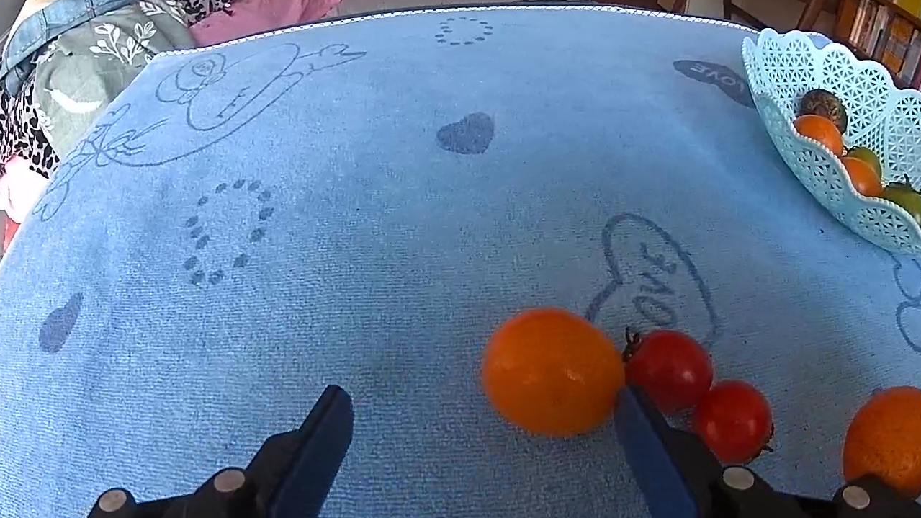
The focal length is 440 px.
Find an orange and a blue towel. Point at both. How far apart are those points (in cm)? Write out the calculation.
Orange: at (550, 371), depth ≈ 11.3 cm
Blue towel: at (294, 212), depth ≈ 18.8 cm
Difference across the image ≈ 11.7 cm
Depth difference = 18.8 − 11.3 = 7.5 cm
Straight-line distance = √(difference across the image² + depth difference²) = √(11.7² + 7.5²) = 13.9 cm
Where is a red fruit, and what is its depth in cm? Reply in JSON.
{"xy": [666, 364], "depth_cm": 12.3}
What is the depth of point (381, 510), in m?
0.116
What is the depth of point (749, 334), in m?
0.156
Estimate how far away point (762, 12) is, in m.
1.866
